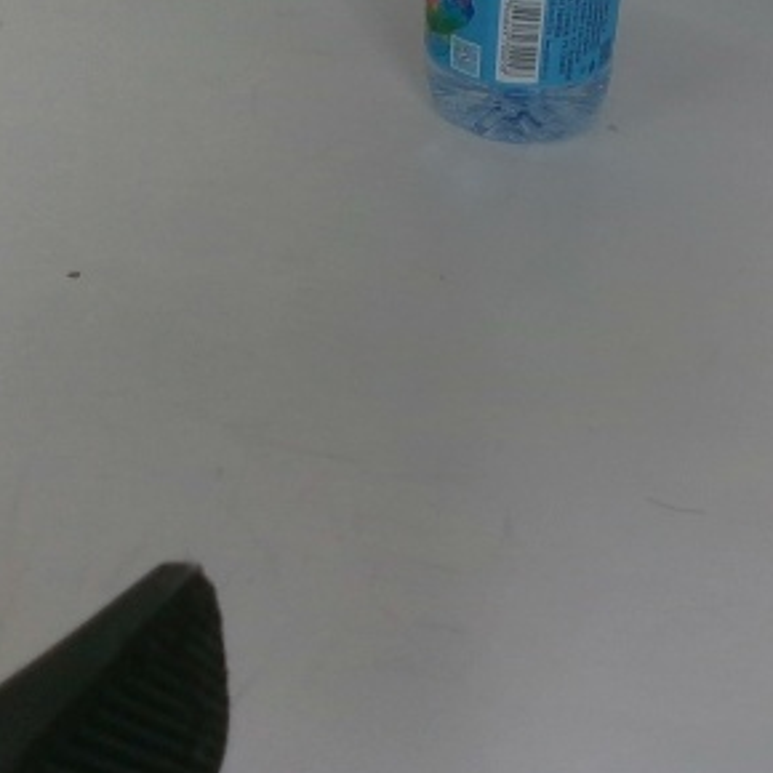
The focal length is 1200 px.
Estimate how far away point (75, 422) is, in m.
0.294
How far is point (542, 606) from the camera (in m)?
0.266
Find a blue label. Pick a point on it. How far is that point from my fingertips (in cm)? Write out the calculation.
Where the fingertips would meet: pixel (592, 641), depth ≈ 11.9 cm
Blue label: pixel (515, 27), depth ≈ 37.1 cm
Forward = object depth - fingertip depth = 37.1 - 11.9 = 25.2 cm
Right of the fingertips ≈ -1.0 cm
Down from the fingertips ≈ -12.2 cm
Total distance = √(forward² + right² + down²) = √(25.2² + (-1.0)² + (-12.2)²) = 28.0 cm
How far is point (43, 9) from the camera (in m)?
0.442
